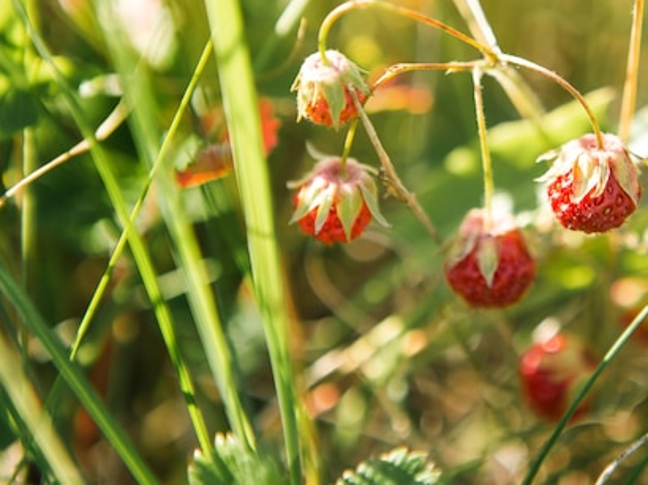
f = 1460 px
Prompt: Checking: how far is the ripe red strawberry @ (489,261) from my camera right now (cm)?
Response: 21.2

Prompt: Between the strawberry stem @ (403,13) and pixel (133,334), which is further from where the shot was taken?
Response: pixel (133,334)

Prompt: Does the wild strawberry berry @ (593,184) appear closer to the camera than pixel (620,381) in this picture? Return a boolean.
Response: True

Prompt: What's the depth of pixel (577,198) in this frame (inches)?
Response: 7.9

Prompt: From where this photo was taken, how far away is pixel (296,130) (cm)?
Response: 29.2

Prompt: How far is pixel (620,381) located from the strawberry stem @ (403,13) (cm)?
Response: 8.5

